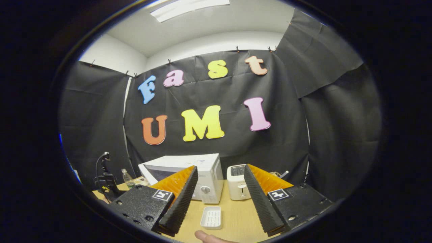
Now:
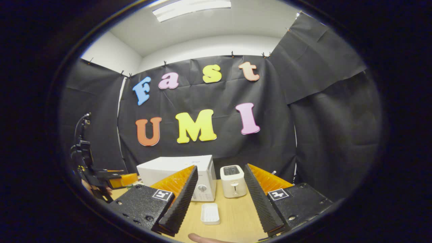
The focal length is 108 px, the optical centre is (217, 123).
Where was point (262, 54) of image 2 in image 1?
[268, 48]
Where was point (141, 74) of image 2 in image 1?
[146, 73]
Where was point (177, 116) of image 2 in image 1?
[182, 114]
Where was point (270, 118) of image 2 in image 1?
[281, 113]
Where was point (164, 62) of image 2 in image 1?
[169, 61]
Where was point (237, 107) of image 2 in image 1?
[245, 102]
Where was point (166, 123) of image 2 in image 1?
[172, 121]
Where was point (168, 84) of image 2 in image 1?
[173, 81]
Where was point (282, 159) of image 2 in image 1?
[294, 157]
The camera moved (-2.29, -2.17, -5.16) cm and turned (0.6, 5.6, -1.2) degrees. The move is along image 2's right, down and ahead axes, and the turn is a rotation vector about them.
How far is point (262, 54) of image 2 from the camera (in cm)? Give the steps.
Same point in image 1: (268, 48)
Lens distortion: too large to triangulate
Depth by eye ≈ 102.6 cm
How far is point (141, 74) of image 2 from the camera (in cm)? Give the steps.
Same point in image 1: (146, 73)
Lens distortion: too large to triangulate
Depth by eye ≈ 98.3 cm
